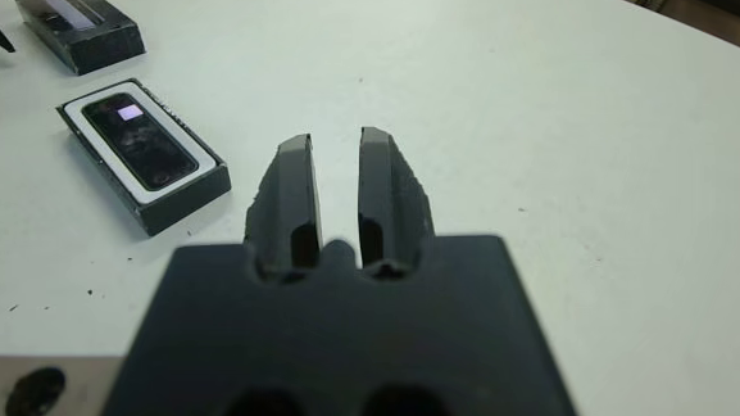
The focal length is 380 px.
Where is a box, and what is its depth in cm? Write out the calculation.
Position in the image: (158, 206)
Opposite edges: (105, 176), (181, 121)
Size in the image = √((181 - 105)² + (176 - 121)²) = 94 px
True size ≈ 4.9 cm
Depth = focal length · true size / size in the image = 380 · 4.9 / 94 = 19.8 cm
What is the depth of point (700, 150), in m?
0.275
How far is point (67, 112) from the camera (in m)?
0.222
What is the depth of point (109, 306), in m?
0.170
